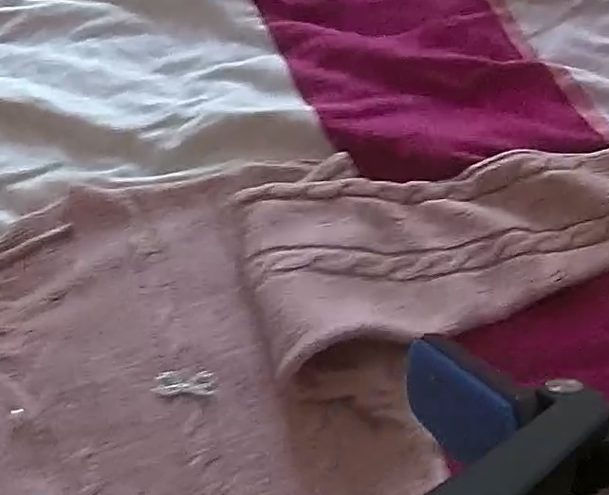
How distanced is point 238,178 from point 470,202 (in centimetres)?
16.5

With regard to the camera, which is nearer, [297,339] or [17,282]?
[297,339]

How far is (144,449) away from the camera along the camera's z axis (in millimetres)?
412

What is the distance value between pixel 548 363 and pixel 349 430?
0.407 ft

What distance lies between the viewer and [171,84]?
1.905ft

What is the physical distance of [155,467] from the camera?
404 millimetres

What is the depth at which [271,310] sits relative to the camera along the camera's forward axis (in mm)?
417

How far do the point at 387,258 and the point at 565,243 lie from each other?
0.384 feet

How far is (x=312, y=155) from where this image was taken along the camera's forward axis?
0.513 m

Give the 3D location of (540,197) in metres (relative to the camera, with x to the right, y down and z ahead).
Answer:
(0.157, -0.030, 0.453)

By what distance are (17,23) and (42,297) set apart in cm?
34.0

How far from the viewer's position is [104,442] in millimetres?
417

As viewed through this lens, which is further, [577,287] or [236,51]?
[236,51]

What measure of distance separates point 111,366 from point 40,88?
0.954 feet

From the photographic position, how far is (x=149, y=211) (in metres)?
0.510

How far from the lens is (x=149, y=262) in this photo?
48.7 cm

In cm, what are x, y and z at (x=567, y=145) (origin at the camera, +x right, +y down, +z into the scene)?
(18.8, -6.7, 47.5)

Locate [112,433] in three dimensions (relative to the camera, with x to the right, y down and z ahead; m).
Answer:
(-0.115, 0.117, 0.419)

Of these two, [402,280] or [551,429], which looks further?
[402,280]

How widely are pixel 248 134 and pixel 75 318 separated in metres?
0.186

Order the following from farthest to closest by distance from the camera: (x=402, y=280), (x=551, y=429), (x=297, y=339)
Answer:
(x=402, y=280)
(x=297, y=339)
(x=551, y=429)

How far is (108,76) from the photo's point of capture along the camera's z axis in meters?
0.601

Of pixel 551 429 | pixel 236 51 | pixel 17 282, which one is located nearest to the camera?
pixel 551 429
